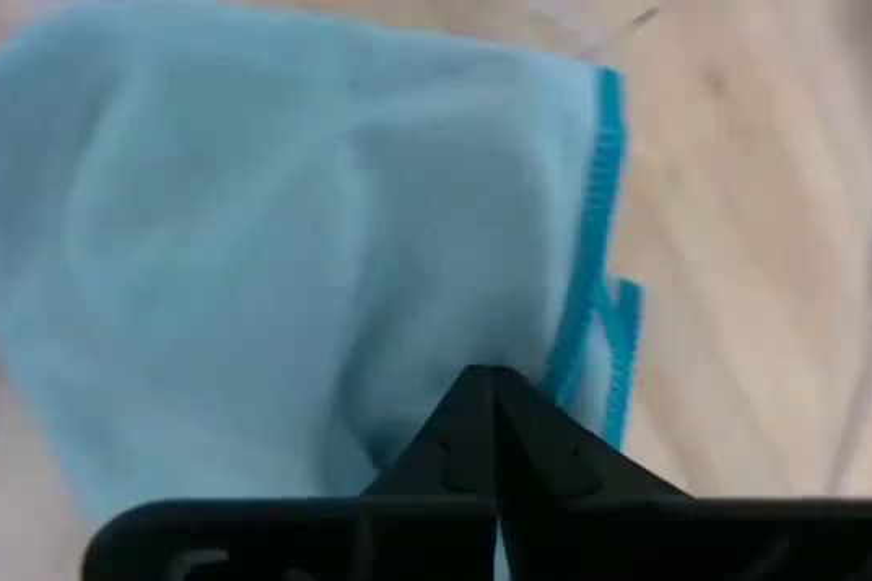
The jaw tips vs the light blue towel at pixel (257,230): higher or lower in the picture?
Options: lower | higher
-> lower
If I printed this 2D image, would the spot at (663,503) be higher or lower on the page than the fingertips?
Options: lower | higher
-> lower
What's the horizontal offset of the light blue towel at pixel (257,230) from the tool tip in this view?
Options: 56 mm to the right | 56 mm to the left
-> 56 mm to the left
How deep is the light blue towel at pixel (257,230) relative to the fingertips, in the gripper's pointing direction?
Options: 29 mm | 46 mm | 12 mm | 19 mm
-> 29 mm
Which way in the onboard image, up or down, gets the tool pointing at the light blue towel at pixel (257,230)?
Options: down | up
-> up
